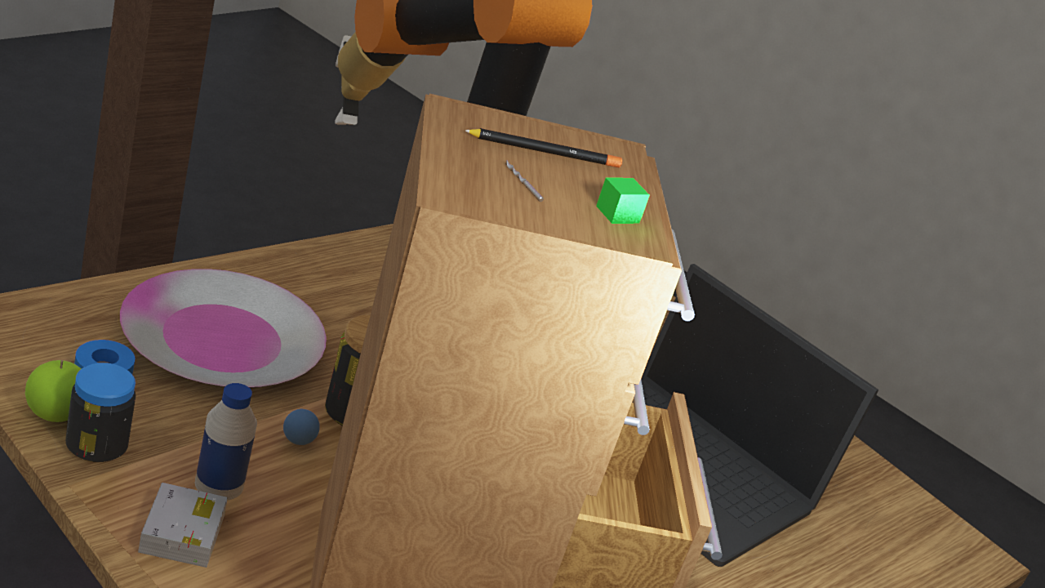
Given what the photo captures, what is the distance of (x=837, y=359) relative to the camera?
4.079 meters

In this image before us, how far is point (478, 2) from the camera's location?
60.57 inches

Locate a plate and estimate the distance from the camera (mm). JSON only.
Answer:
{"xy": [223, 327], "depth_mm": 1825}

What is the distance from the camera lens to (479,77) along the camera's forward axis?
5.162 ft

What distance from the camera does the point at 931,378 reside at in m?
3.899

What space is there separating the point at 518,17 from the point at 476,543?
0.552m

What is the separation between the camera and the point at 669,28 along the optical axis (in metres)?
4.179

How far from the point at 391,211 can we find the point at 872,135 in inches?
55.09

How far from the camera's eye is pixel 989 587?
179.6 centimetres

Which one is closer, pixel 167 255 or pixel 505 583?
pixel 505 583

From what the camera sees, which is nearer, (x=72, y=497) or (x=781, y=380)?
(x=72, y=497)

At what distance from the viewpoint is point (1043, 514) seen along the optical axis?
12.216 ft

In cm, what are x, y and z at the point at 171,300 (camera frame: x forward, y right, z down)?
(183.6, -45.9, 0.9)

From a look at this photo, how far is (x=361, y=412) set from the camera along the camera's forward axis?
1.261 meters

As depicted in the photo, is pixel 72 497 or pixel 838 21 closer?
pixel 72 497

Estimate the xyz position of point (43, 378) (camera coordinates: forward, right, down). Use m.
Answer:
(1.558, -0.531, 0.094)

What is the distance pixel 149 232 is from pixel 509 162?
211.9cm

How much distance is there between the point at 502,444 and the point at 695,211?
309.3 centimetres
